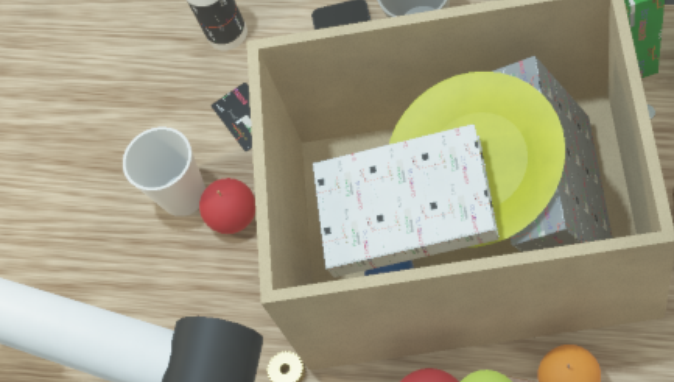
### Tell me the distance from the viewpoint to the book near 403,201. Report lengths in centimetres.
The camera sees the book near 403,201 at a depth of 122 cm.

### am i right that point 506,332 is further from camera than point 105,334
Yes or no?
Yes.

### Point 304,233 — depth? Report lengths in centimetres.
The camera is separated from point 304,233 by 140 cm.

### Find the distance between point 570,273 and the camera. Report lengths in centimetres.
The camera's distance to point 570,273 comes out to 117 cm.

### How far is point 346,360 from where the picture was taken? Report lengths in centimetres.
The depth of point 346,360 is 135 cm.

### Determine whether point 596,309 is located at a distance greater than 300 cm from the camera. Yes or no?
No.

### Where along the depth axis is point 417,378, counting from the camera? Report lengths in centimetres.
In this image, the depth of point 417,378 is roughly 126 cm.

